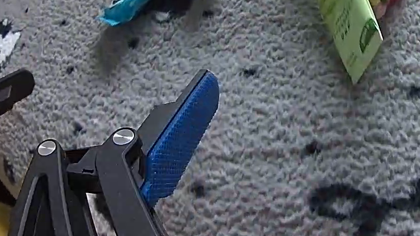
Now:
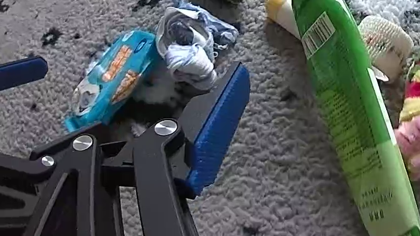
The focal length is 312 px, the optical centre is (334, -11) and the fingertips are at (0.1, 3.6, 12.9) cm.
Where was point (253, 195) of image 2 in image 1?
[253, 46]
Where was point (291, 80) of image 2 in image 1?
out of view
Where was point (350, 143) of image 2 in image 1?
out of view
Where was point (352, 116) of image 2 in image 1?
out of view
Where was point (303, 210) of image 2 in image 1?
[292, 51]
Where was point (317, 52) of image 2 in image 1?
out of view
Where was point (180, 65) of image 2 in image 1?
out of view
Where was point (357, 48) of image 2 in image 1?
out of view
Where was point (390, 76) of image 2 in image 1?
out of view
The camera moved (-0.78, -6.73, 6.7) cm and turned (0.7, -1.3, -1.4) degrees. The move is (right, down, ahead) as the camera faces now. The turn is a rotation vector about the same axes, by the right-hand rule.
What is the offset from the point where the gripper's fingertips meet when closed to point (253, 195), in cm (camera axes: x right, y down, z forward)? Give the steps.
Same point in image 1: (253, 46)
Lens distortion: too large to triangulate
Estimated depth ≈ 12.8 cm
Right of the camera ≈ -4.1 cm
Down from the camera ≈ 10.4 cm
From the fingertips = (right, down, depth) − fingertips = (-4.1, 10.4, 12.8) − (0.1, 3.6, 12.9) = (-4.2, 6.8, -0.1) cm
Between the fingers? no
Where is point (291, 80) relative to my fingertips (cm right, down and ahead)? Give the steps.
Same point in image 1: out of view, so can't triangulate
Estimated depth ≈ 17.8 cm
Right of the camera ≈ -2.5 cm
Down from the camera ≈ 5.4 cm
From the fingertips = (right, down, depth) − fingertips = (-2.5, 5.4, 17.8) − (0.1, 3.6, 12.9) = (-2.6, 1.8, 4.9) cm
Between the fingers? no
